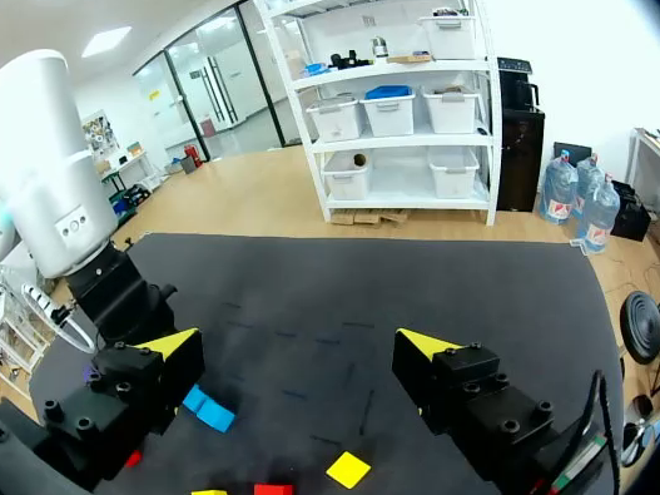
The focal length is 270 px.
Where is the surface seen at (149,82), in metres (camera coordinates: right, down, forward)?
(-3.113, -2.933, 3.170)

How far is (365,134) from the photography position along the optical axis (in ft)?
4.645

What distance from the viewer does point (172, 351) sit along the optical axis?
7.7 cm

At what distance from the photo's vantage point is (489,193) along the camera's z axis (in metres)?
1.375

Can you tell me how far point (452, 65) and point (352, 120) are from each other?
0.638 meters

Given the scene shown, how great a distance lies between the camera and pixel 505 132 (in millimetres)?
1174

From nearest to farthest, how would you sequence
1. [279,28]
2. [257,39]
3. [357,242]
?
1. [357,242]
2. [279,28]
3. [257,39]

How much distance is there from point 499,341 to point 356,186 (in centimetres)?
141.5

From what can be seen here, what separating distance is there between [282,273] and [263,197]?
6.887 feet

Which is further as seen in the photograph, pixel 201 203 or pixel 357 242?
pixel 201 203

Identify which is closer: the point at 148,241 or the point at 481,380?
the point at 481,380

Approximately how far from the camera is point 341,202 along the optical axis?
170.7 centimetres

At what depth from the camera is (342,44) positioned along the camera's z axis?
1417mm

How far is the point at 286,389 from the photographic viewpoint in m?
0.295

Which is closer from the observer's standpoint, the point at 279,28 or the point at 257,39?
the point at 279,28

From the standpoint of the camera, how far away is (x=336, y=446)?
0.743ft

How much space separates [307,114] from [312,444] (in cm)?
156.9

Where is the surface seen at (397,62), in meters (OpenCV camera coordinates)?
(0.359, -0.917, 1.055)

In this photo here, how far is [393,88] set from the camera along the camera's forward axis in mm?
1331

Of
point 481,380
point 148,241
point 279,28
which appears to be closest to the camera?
point 481,380

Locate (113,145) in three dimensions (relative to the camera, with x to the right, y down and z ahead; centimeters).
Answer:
(-369.7, -175.3, 317.4)

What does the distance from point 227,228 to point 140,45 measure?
4.033 metres

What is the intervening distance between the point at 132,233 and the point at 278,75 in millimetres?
2778
